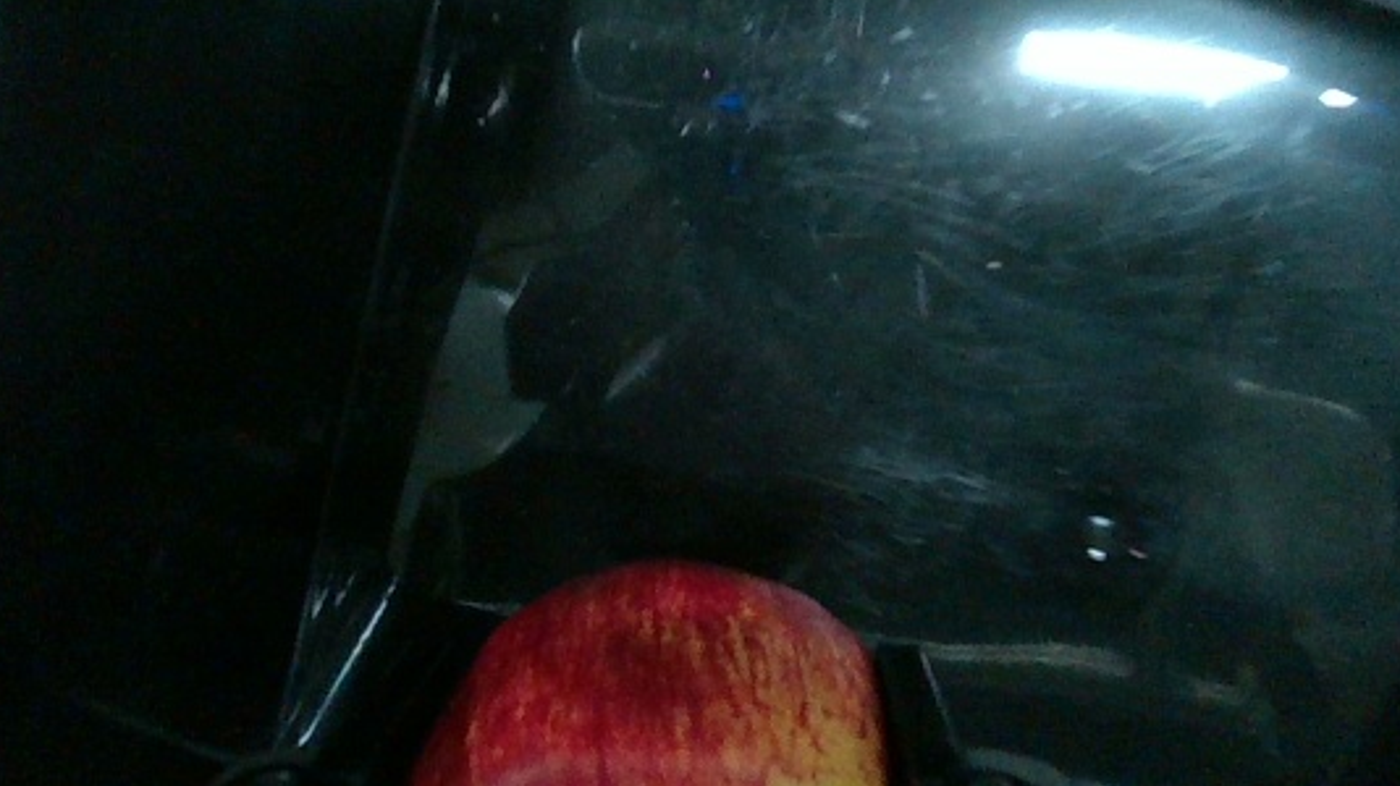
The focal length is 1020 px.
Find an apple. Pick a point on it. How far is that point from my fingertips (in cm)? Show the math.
Where the fingertips would meet: at (662, 722), depth ~ 16.4 cm
Apple: at (651, 779), depth ~ 11.1 cm
Forward = object depth - fingertip depth = 11.1 - 16.4 = -5.3 cm
Right of the fingertips ~ 0.2 cm
Down from the fingertips ~ -1.4 cm
Distance = sqrt(forward**2 + right**2 + down**2) = sqrt((-5.3)**2 + 0.2**2 + (-1.4)**2) = 5.5 cm
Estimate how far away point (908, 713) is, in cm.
13.4
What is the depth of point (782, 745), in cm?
11.7
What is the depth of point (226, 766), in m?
0.189
